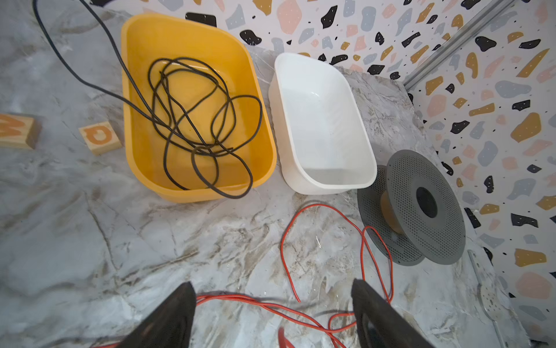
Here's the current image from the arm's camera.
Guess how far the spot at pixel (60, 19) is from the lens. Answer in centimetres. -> 27.6 centimetres
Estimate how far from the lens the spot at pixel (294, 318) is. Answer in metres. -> 0.258 metres
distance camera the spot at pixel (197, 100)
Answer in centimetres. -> 31.1 centimetres
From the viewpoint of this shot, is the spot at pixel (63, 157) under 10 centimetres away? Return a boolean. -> false
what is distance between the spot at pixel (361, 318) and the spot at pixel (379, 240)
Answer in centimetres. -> 31.8 centimetres
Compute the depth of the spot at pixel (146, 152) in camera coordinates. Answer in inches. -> 9.5 inches
